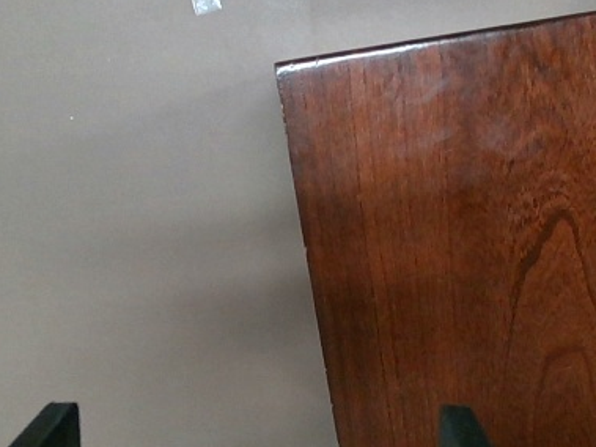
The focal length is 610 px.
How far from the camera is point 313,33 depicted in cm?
54.0

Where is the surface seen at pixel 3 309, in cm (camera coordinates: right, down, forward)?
(-28.5, 8.2, 59.3)

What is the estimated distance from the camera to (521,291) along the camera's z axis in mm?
379

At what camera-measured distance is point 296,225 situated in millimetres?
579

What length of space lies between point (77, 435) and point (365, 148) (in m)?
0.242

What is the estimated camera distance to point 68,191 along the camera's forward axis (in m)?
0.569

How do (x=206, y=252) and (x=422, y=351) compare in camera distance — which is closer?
(x=422, y=351)

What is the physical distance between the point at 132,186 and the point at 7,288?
160 millimetres

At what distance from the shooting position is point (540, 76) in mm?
349

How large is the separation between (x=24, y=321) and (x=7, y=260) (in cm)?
6.3

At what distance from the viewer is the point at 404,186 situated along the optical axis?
36.3 cm

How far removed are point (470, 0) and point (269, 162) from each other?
233mm

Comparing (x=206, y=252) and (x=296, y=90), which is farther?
(x=206, y=252)

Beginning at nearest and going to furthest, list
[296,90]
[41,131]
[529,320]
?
[296,90] < [529,320] < [41,131]

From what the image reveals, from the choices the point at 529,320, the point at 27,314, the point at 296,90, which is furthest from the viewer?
the point at 27,314

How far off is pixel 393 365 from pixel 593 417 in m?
0.137

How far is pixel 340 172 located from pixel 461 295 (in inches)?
4.24

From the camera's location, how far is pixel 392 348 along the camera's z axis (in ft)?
1.267

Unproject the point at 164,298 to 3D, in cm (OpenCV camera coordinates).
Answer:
(-12.9, 7.1, 59.4)

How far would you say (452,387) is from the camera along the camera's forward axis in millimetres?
393

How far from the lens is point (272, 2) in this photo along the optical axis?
53.3 cm

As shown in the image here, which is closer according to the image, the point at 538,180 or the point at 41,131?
the point at 538,180

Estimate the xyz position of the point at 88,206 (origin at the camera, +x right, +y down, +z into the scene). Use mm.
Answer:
(-197, -16, 572)
